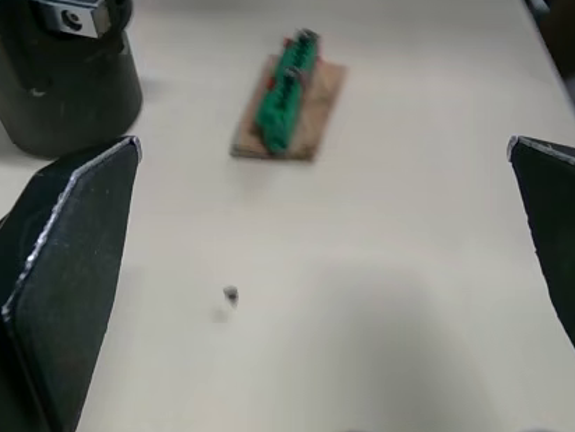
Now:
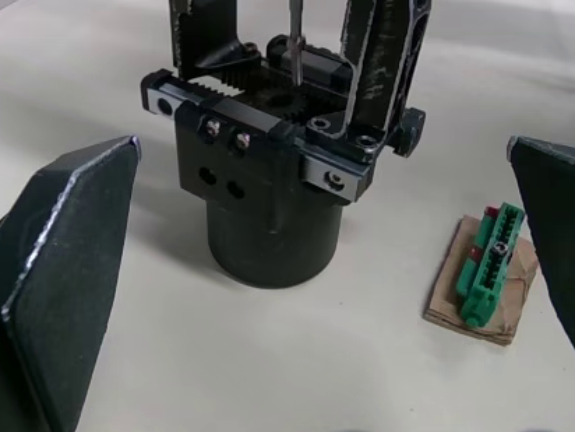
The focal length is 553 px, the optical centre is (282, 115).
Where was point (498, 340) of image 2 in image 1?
[304, 159]
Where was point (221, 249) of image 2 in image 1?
[13, 131]
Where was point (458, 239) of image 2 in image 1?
[263, 76]
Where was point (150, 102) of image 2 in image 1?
out of view
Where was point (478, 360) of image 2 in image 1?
[284, 181]
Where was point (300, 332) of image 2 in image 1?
hidden
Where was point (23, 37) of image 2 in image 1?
out of view
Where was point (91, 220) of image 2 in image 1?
on the gripper
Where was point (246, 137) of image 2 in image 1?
out of view
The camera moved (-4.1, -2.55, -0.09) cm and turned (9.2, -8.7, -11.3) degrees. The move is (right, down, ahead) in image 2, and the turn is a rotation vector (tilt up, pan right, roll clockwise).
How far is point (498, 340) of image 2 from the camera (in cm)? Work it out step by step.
Same point in image 1: (304, 159)
Lens distortion: small
Without the rotation = (304, 159) rotated by (-9.2, 8.7, 11.3) degrees = (372, 264)
Disparity in x = 372 − 498 = -126 px
Pixels from centre = 372 − 282 = 90 px
Depth = (focal length × move right − pixels from centre × move ahead) ÷ disparity = (553 × (-4.1) − 90 × (-0.09)) ÷ (-126) = (-2267.3 − (-8.1)) ÷ (-126) = -2259.2 ÷ (-126) = 17.9 cm
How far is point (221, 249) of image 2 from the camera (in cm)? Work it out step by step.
Same point in image 1: (13, 131)
Lens distortion: small
Without the rotation = (13, 131) rotated by (-9.2, 8.7, 11.3) degrees = (101, 174)
Disparity in x = 101 − 221 = -120 px
Pixels from centre = 101 − 282 = -181 px
Depth = (focal length × move right − pixels from centre × move ahead) ÷ disparity = (553 × (-4.1) − (-181) × (-0.09)) ÷ (-120) = (-2267.3 − 16.29) ÷ (-120) = -2283.59 ÷ (-120) = 19.0 cm
